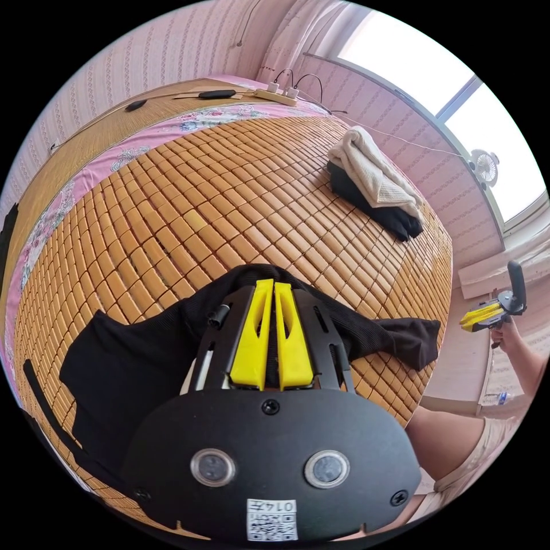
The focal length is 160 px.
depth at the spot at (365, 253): 304 mm
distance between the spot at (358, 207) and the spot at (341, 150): 140 mm
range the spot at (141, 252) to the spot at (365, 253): 404 mm
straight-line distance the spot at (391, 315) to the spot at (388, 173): 349 mm
